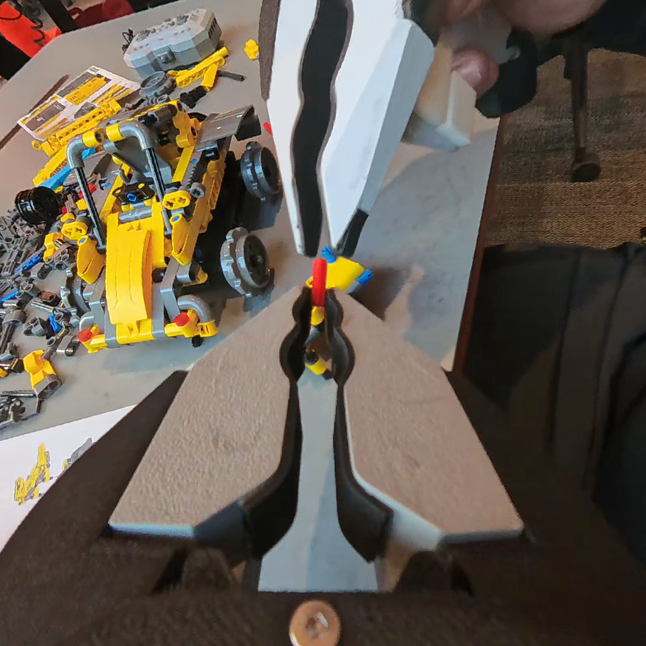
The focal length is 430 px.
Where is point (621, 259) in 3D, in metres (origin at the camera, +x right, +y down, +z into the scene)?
(0.210, -0.043, 0.300)

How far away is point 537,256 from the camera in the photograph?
321 mm

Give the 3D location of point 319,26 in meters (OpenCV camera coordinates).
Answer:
(-0.001, -0.101, 0.148)

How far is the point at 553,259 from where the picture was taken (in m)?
0.313

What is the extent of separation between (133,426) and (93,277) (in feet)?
0.657

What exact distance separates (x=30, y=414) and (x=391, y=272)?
23.5 centimetres

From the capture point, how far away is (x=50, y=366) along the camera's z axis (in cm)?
27.8

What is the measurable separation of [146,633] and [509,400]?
26.2 cm

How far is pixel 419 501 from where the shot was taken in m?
0.068

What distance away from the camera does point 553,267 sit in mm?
308

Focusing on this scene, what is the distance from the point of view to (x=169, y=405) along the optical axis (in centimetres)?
8.6

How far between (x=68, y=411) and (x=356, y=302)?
21.8cm

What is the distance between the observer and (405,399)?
0.288 feet

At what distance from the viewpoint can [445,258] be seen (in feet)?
0.752

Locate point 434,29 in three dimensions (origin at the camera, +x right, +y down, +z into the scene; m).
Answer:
(0.032, -0.084, 0.124)

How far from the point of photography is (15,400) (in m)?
0.265
